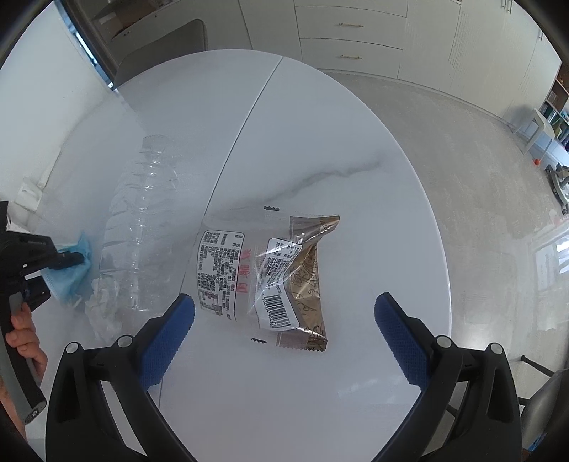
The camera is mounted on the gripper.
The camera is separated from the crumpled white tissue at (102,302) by 0.160m.
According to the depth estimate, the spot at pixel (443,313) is 0.136m from the camera.
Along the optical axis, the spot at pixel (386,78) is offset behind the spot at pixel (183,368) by 1.155m.
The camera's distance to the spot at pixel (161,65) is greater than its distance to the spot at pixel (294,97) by 0.173m.
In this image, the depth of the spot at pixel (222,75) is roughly 0.304m.
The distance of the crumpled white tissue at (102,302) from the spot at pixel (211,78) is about 0.384m.
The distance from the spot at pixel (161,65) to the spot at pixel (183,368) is 0.717m.
